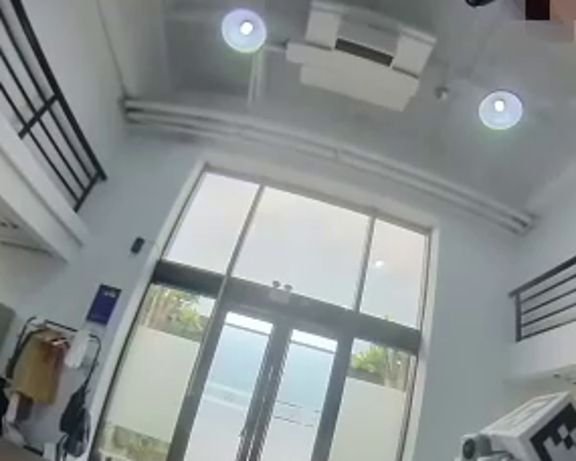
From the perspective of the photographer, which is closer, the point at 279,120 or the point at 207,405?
the point at 207,405

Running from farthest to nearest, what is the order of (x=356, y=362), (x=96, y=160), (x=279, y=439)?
(x=96, y=160)
(x=356, y=362)
(x=279, y=439)

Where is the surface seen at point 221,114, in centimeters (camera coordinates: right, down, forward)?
(-90.8, -164.4, 441.2)

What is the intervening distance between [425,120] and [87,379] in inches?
216.46

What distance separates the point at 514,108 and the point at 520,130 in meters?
1.08

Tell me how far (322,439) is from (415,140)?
4.46m

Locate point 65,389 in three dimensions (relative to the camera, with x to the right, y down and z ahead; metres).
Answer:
(-2.431, 1.498, 2.545)

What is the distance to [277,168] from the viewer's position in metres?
4.60

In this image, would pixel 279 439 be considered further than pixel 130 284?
No

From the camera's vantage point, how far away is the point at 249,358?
3.26 meters

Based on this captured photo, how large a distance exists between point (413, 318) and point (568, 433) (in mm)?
4026

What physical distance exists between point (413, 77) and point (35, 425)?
582.6 centimetres

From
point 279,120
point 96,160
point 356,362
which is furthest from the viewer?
point 279,120

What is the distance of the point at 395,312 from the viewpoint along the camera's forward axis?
3.78 m

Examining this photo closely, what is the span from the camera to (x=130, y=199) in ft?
13.30

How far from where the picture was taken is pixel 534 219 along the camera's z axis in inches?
159.34

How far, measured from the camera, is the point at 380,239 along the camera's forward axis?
4.41 meters

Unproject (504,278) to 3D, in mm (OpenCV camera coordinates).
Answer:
(3144, 494, 3925)

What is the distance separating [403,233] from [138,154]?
408.0cm

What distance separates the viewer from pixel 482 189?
14.448ft

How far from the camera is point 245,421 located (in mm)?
2838

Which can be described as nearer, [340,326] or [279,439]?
[279,439]

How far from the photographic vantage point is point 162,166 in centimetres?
442.3
